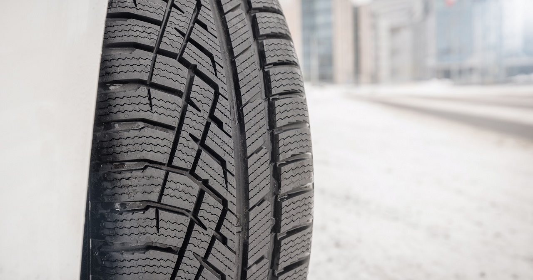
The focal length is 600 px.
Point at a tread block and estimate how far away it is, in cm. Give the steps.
Location: (144, 228)
Opposite edges: (100, 226), (186, 228)
Apparent size = √((186 - 100)² + (228 - 226)²) = 86 px
True size ≈ 8.0 cm
Depth = focal length × true size / apparent size = 600 × 8.0 / 86 = 55.8 cm
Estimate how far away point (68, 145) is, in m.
0.498
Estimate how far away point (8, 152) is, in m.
0.474
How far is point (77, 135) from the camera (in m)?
0.502
